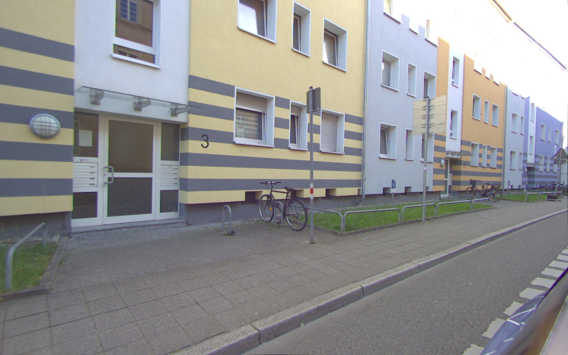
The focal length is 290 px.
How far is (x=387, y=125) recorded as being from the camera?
1244 centimetres

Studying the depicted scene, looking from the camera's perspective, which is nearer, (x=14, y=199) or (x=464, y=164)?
(x=14, y=199)

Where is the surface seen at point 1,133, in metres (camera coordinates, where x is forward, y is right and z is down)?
(4.53, -4.31, -0.61)

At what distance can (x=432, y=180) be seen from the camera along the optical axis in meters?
14.3

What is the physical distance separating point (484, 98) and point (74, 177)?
21.3m

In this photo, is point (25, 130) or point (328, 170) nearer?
point (25, 130)

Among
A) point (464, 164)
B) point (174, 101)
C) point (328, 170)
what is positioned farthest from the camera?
point (464, 164)

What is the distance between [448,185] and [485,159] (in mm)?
4820

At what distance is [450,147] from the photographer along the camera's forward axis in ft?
51.1

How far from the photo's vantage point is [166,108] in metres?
6.22

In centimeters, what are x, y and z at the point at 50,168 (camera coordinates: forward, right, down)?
(494, -387, -9)

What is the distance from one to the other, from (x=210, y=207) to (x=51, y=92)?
12.2ft

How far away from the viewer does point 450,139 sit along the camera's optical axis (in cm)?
1554

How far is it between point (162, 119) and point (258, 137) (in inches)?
112

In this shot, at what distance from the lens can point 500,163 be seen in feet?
66.5

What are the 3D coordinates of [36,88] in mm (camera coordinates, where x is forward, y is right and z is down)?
(4774, -3963, -1344)

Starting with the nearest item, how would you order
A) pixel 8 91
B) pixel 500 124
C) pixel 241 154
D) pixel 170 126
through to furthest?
pixel 8 91 → pixel 170 126 → pixel 241 154 → pixel 500 124

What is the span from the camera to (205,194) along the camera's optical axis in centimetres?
680

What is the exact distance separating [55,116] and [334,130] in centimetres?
784

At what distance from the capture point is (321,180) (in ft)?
31.0

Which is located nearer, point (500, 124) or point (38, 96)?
point (38, 96)

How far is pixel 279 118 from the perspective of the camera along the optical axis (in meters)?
8.22

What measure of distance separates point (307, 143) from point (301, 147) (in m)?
0.37
